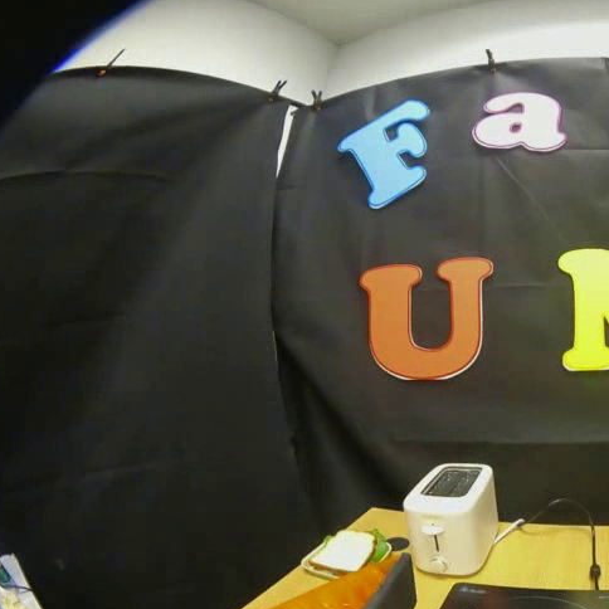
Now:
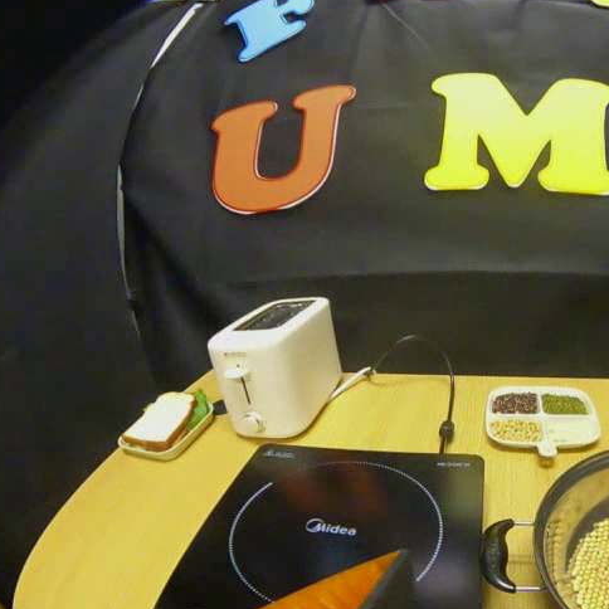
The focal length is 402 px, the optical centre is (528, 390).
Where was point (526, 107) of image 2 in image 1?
out of view
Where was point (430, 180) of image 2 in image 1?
[567, 362]
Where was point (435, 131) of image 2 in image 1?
[567, 312]
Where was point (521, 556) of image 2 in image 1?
out of view
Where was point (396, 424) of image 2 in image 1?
[551, 565]
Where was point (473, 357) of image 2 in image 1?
[606, 509]
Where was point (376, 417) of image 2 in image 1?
[533, 559]
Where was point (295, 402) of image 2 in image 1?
[475, 551]
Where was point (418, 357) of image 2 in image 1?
[566, 515]
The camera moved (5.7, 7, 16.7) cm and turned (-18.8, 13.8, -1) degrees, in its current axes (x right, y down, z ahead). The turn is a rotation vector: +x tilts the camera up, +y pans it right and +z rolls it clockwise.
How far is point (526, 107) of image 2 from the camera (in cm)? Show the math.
Same point in image 1: out of view, so can't triangulate
Depth ≈ 52.6 cm
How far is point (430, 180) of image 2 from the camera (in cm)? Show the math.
Same point in image 1: (567, 362)
Lens distortion: too large to triangulate
Depth ≈ 57.1 cm
